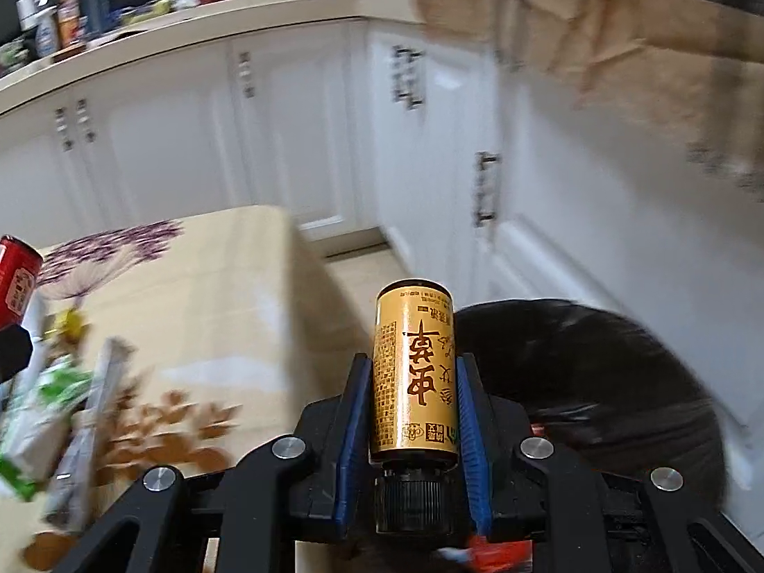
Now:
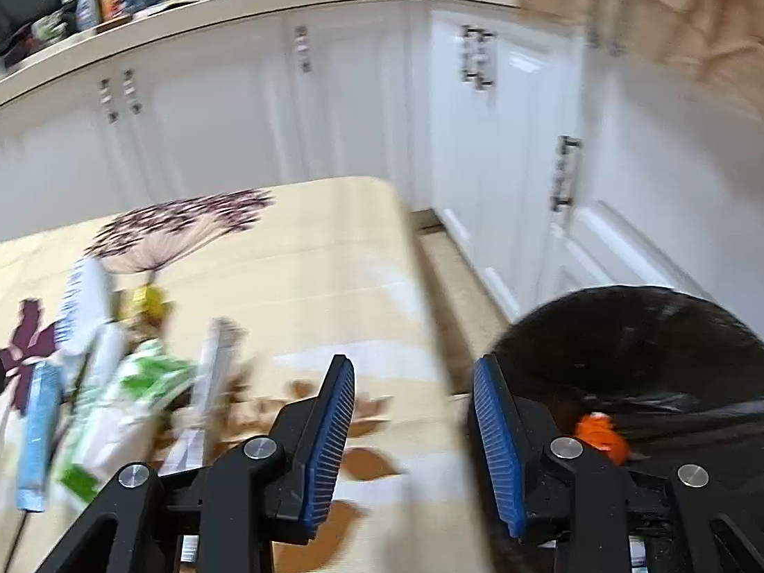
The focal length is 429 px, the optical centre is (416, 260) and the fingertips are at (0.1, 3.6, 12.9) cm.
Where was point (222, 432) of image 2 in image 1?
[112, 432]
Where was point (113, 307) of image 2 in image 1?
[42, 329]
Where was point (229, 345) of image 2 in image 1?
[120, 361]
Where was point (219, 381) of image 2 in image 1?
[110, 390]
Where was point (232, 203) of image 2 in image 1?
[149, 234]
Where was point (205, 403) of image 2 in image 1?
[97, 408]
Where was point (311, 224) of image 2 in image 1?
[210, 252]
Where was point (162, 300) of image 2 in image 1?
[82, 322]
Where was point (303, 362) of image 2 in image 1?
[181, 375]
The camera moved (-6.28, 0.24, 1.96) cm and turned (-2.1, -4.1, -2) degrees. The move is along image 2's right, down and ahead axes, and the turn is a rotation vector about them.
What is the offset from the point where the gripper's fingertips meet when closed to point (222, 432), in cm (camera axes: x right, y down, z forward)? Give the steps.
Match in image 1: (112, 432)
Lens distortion: too large to triangulate
Depth by eye ≈ 16.3 cm
Right of the camera ≈ -8.5 cm
Down from the camera ≈ 7.5 cm
Offset = (right, down, depth) − fingertips = (-8.5, 7.5, 16.3) − (0.1, 3.6, 12.9) = (-8.6, 3.9, 3.4) cm
Between the fingers? no
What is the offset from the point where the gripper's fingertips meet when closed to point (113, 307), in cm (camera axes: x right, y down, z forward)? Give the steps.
Match in image 1: (42, 329)
Lens distortion: too large to triangulate
Depth by eye ≈ 21.4 cm
Right of the camera ≈ -18.6 cm
Down from the camera ≈ 2.9 cm
Offset = (right, down, depth) − fingertips = (-18.6, 2.9, 21.4) − (0.1, 3.6, 12.9) = (-18.7, -0.7, 8.5) cm
Between the fingers? no
